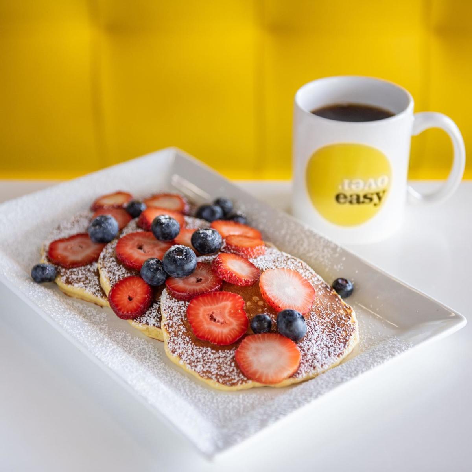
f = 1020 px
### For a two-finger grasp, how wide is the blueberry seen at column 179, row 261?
Around 2.0 centimetres

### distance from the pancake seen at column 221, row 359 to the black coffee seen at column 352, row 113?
Around 21.7 centimetres

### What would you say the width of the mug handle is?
Around 3.7 centimetres

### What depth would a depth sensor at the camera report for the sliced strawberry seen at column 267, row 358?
Around 56.2 centimetres

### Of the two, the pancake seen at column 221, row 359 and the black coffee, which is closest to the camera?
The pancake

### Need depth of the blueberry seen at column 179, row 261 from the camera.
Around 60.3 centimetres

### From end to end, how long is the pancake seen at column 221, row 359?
Around 11.0 centimetres

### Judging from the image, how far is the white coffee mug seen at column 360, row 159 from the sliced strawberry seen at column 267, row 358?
Around 16.6 centimetres

